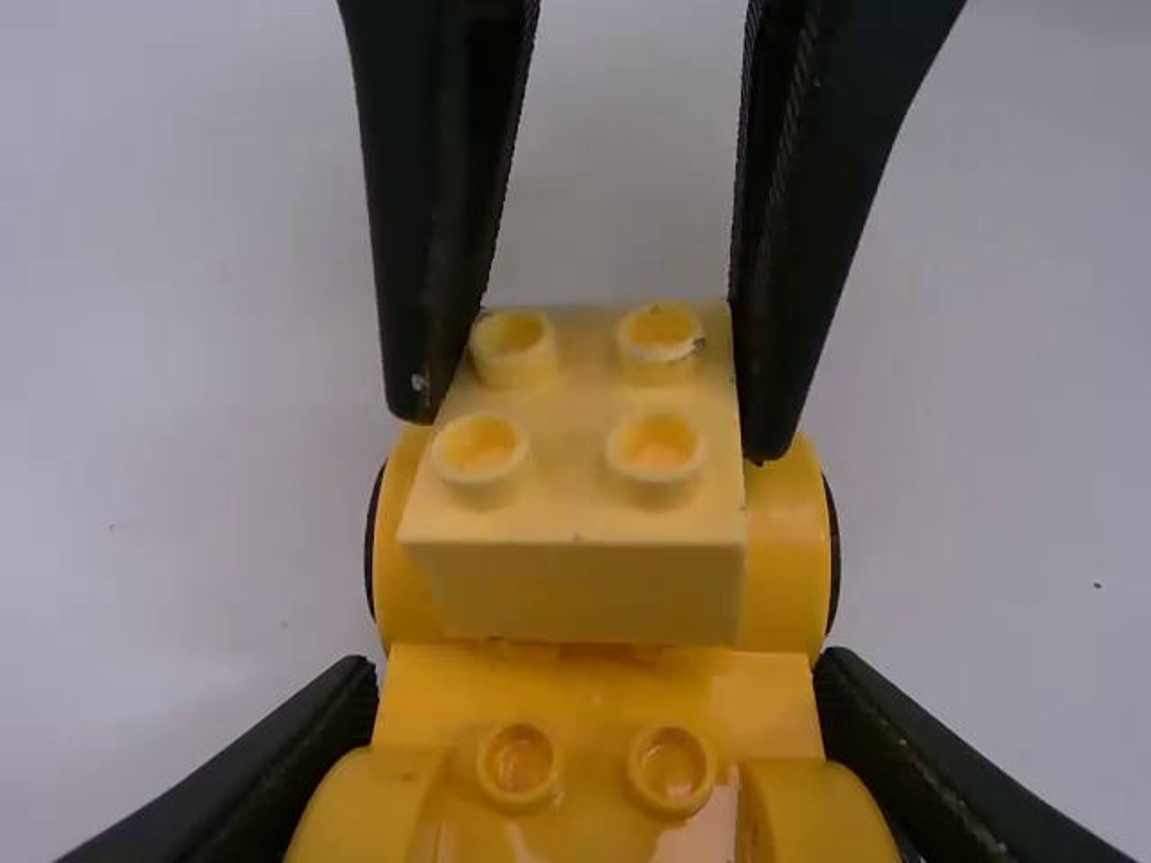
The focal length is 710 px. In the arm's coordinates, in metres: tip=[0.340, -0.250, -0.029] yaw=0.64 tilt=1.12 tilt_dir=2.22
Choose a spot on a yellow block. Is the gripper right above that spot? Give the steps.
Yellow block: at (572, 513)
Where the gripper would land: (594, 692)
Error right in the picture ≈ -0.001 m
Error up in the picture ≈ 0.004 m
Picture right, in the arm's axes = (cos(yaw), sin(yaw)) = (cos(0.64), sin(0.64)) = (0.802, 0.597)
Picture up, in the arm's axes = (-sin(yaw), cos(yaw)) = (-0.597, 0.802)
Move = error right × picture right + error up × picture up = -0.001 × (0.802, 0.597) + 0.004 × (-0.597, 0.802) = (-0.003, 0.003) m
Target = tip + move = (0.340, -0.250) + (-0.003, 0.003) = (0.337, -0.247) m
Length of the move = √((-0.003)² + 0.003²) = 0.004 m
Lined up (within 0.02 m)? 0.004 < 0.02, so yes
